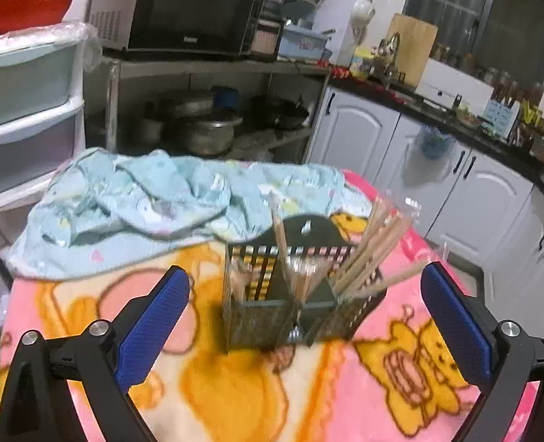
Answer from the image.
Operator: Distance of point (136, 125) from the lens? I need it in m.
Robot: 0.886
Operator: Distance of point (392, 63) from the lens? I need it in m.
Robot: 1.467
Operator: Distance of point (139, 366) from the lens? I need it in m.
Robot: 0.076
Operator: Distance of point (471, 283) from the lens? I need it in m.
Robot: 1.305
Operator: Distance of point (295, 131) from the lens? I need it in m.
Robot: 1.413
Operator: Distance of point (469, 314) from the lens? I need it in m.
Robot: 0.071
